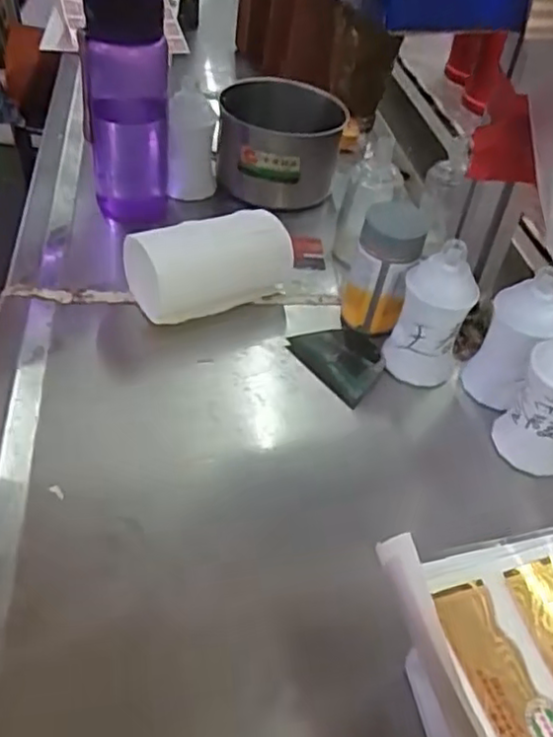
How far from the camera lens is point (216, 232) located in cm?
56.9

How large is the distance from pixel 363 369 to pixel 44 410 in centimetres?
24.6

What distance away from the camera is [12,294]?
0.544m

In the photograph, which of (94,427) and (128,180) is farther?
(128,180)

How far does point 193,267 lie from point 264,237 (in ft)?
0.219

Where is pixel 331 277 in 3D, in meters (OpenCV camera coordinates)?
(0.055, -0.091, 0.655)

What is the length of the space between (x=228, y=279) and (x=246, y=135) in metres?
0.184

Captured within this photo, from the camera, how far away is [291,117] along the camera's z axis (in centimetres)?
72.4

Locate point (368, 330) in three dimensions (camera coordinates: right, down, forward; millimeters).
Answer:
(81, -34, 577)

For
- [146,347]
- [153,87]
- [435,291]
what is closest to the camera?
[435,291]

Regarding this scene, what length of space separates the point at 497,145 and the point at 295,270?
0.215 meters

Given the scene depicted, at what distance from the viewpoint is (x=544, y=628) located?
13.34 inches

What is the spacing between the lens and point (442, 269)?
0.481m

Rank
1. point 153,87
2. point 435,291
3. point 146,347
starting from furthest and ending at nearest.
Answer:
point 153,87 → point 146,347 → point 435,291

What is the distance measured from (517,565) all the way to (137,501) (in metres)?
0.264

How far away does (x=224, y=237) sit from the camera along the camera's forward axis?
56.8cm

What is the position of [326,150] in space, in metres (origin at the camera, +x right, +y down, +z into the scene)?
(0.050, -0.222, 0.659)

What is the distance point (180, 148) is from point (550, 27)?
393mm

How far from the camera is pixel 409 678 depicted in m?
0.366

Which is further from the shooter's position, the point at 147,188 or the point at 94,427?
the point at 147,188

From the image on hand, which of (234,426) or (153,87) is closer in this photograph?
(234,426)

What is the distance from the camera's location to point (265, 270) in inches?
22.95

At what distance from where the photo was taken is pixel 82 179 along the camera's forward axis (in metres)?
0.660
